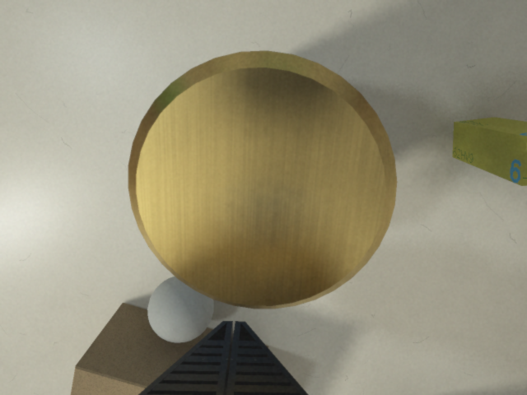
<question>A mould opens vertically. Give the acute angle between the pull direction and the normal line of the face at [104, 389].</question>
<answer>0 deg.</answer>
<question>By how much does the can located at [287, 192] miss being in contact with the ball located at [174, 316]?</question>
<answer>0.059 metres.</answer>
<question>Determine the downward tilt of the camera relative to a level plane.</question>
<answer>72 deg.</answer>
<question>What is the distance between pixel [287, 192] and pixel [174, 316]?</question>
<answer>0.135 metres.</answer>
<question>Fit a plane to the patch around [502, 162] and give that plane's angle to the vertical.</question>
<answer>0 deg.</answer>
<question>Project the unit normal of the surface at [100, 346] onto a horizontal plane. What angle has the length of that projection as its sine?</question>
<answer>90 deg.</answer>
